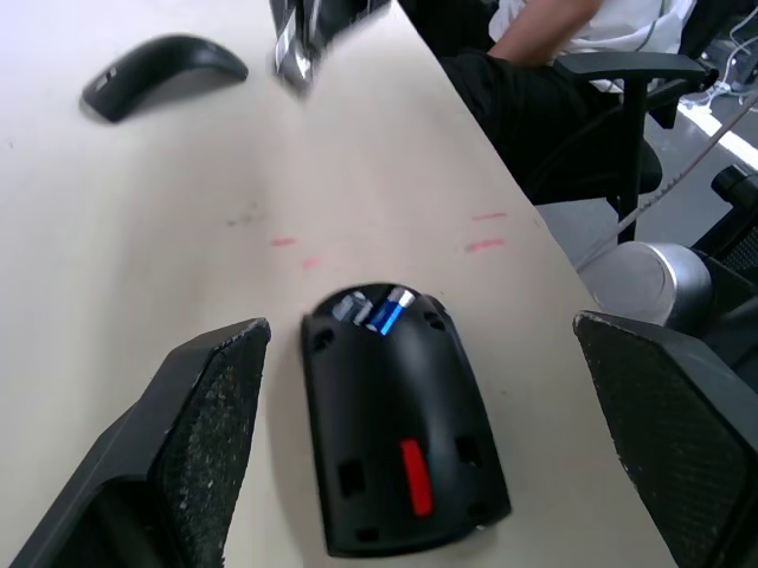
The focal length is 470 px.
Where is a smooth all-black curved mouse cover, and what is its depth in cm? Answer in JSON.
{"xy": [411, 479], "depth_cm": 13.6}
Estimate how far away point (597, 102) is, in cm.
82.0
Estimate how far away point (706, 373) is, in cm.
6.8
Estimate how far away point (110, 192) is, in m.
0.26
